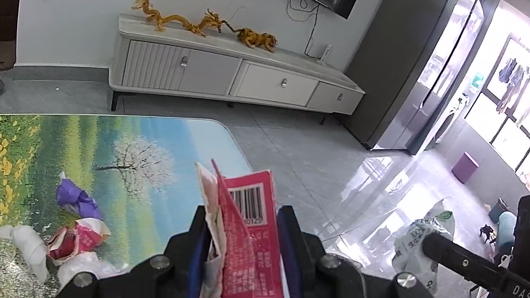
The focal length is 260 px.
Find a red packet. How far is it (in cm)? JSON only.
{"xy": [252, 274], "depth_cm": 9.7}
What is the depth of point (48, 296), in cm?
17.0
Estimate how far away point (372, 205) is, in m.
1.395
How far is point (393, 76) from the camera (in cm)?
176.0
